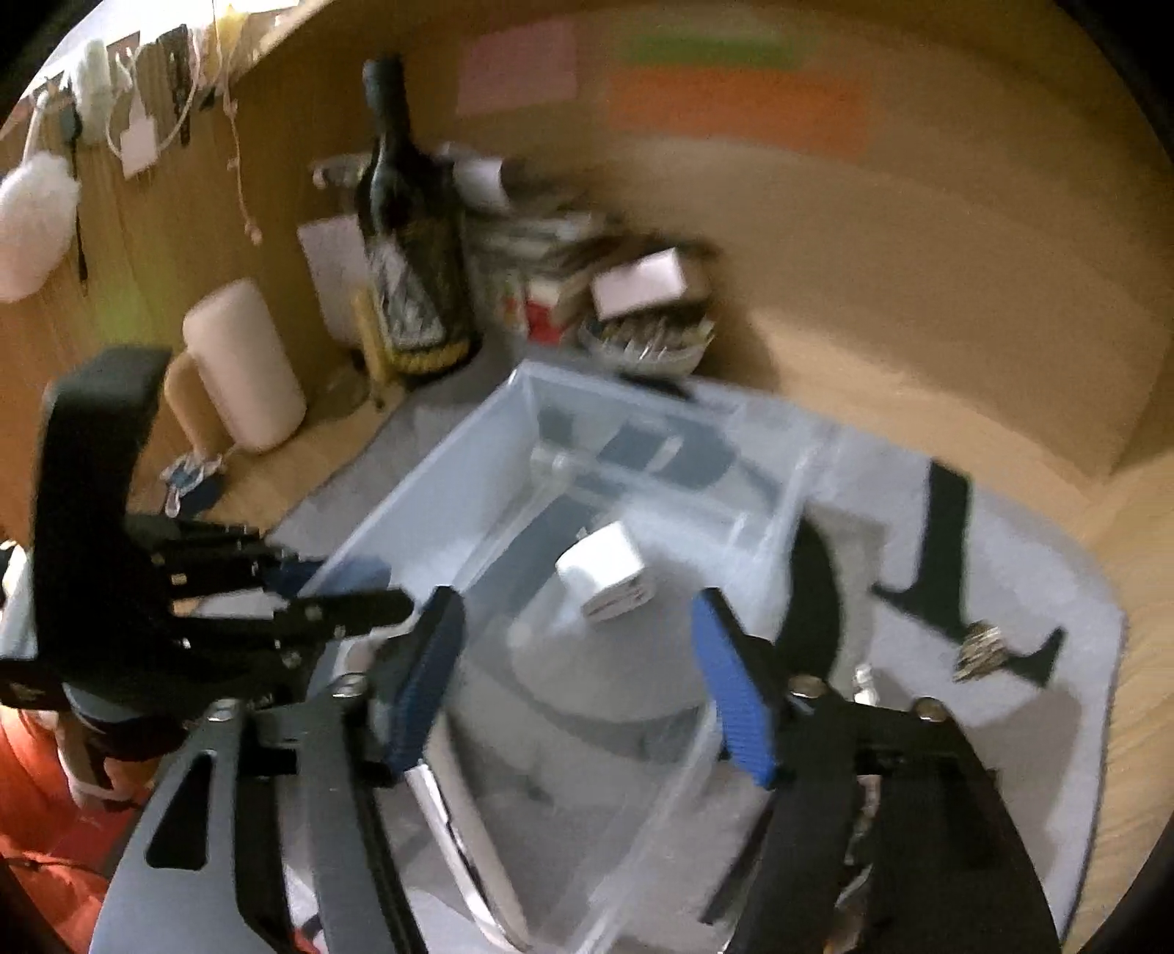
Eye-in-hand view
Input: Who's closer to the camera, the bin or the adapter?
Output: adapter
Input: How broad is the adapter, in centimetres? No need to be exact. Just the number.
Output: 4
